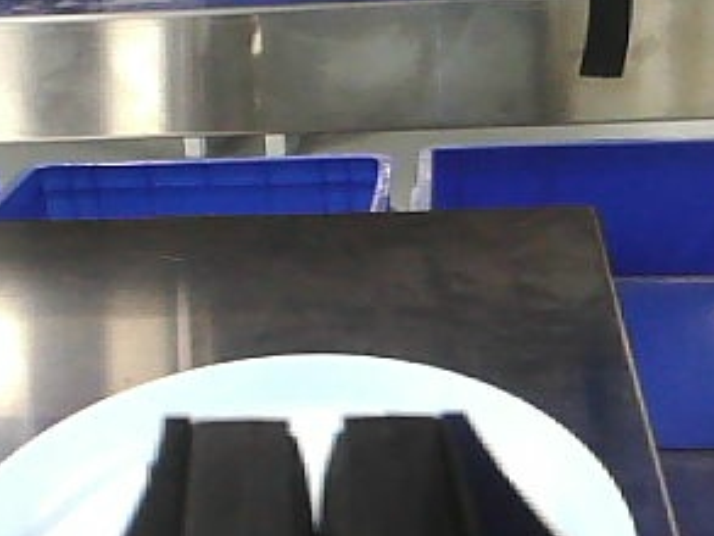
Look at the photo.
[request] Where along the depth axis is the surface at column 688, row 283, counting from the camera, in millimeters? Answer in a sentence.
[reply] The camera sees the surface at column 688, row 283 at a depth of 1023 mm.
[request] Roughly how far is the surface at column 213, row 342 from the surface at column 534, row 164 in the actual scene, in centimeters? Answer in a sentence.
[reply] Measured point to point, the surface at column 213, row 342 and the surface at column 534, row 164 are 77.2 cm apart.
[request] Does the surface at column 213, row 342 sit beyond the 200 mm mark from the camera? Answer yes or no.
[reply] Yes
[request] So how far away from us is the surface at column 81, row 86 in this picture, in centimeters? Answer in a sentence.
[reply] Along the camera's viewing axis, the surface at column 81, row 86 is 53.2 cm out.
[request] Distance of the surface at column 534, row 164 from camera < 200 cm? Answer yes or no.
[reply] Yes
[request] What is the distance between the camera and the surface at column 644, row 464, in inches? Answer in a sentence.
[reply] Looking through the camera, the surface at column 644, row 464 is about 14.9 in away.
